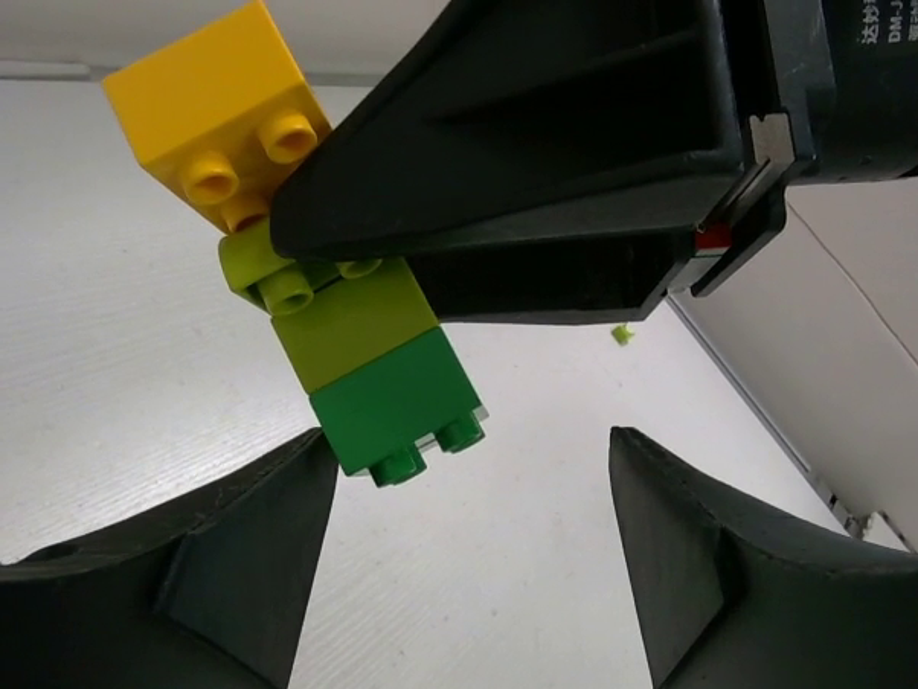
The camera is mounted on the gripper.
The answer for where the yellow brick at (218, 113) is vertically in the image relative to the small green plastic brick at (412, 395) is up.
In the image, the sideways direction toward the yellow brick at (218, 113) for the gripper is left.
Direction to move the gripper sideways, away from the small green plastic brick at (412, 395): right.
